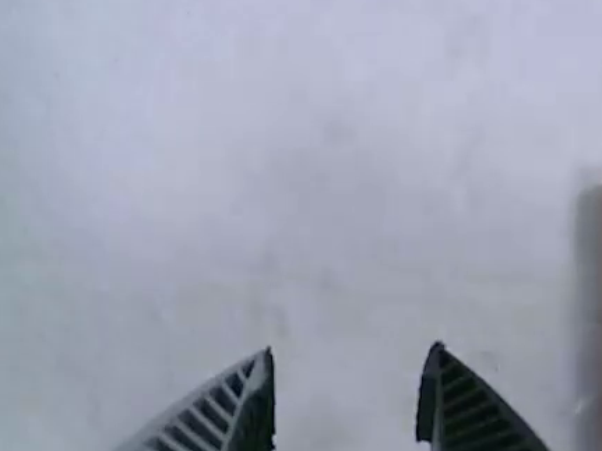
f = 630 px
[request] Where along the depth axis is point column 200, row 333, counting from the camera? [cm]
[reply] 15.5
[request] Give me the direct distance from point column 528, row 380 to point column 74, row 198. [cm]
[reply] 11.9
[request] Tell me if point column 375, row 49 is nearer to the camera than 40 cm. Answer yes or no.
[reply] yes
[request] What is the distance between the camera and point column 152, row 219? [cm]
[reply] 15.7
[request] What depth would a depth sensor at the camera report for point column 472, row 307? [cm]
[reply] 15.2
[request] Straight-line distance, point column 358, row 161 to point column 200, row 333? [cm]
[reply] 5.7
